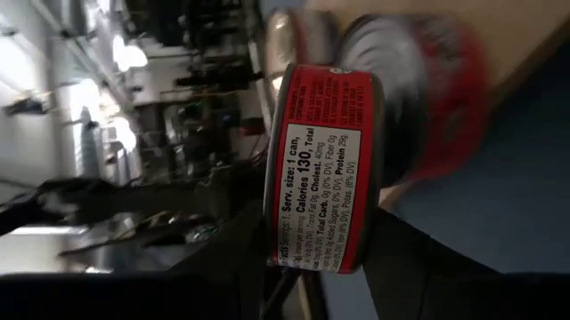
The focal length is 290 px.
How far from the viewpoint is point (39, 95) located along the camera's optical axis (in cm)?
358.9

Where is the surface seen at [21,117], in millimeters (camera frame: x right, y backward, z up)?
(-3143, -3413, 512)

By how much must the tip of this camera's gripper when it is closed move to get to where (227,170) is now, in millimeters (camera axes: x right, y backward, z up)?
(-114, -398, 2)

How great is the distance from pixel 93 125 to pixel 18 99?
1028 mm

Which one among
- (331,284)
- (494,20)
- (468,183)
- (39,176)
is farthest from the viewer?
(39,176)

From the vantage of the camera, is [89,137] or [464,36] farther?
[89,137]

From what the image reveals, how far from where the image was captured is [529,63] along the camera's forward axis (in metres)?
0.109

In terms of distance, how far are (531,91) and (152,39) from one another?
201.22 inches

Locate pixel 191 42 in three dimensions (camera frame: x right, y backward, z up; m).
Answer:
(-1.513, -4.553, 1.871)

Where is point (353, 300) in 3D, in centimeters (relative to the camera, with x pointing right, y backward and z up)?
(8.7, -38.3, -18.4)

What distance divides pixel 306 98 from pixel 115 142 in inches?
204.46

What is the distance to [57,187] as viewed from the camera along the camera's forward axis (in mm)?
483

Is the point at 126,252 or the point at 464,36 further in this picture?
the point at 126,252

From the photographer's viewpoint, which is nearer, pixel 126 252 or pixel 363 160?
pixel 363 160

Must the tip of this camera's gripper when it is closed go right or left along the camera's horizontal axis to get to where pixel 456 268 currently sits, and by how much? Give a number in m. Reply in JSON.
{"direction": "right", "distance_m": 0.024}

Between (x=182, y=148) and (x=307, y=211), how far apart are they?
16.371 feet

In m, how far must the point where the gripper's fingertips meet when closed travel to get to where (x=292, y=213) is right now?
0.025

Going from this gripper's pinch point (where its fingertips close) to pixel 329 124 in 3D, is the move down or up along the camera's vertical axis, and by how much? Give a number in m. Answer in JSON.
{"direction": "up", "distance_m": 0.029}

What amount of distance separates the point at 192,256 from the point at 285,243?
0.033m

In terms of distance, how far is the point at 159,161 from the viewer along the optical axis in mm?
4725

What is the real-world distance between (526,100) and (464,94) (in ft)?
0.169

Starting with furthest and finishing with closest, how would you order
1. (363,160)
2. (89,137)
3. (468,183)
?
(89,137)
(468,183)
(363,160)

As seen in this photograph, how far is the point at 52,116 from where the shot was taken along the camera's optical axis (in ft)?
12.420

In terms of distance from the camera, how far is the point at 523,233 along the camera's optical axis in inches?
6.20

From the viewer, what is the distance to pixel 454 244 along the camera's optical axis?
0.671 feet

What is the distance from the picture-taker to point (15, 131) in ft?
10.927

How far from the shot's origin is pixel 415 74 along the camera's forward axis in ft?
0.414
